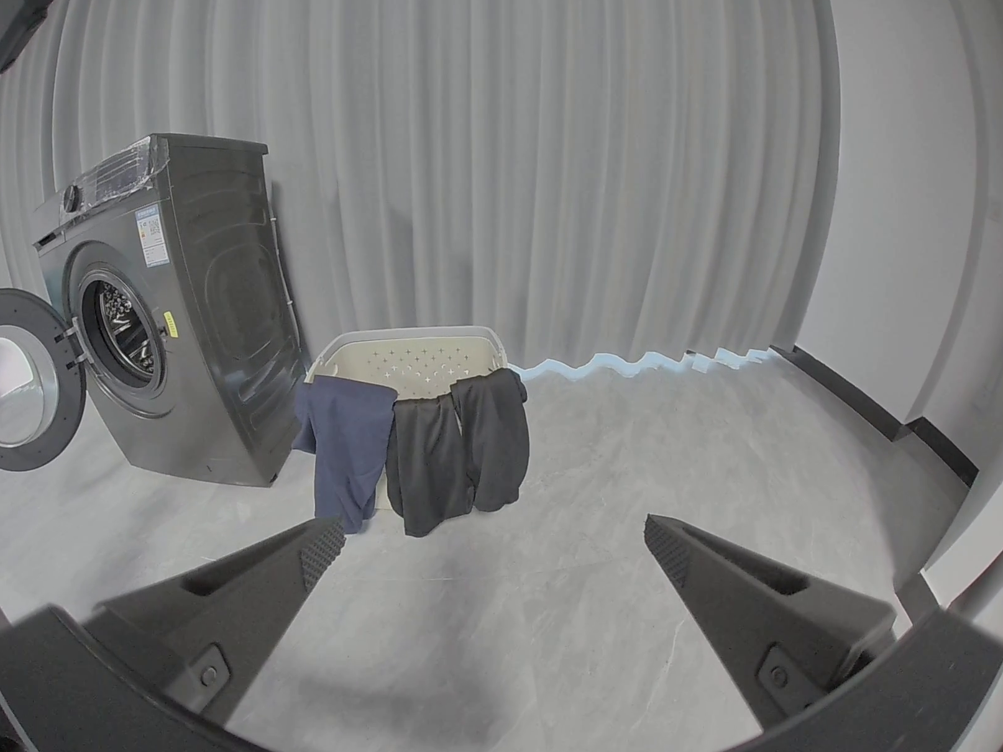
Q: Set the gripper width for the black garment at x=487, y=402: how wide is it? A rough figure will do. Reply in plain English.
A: Probably around 112 millimeters.
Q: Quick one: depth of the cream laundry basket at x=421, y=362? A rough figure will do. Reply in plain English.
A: I'd say 789 millimeters.
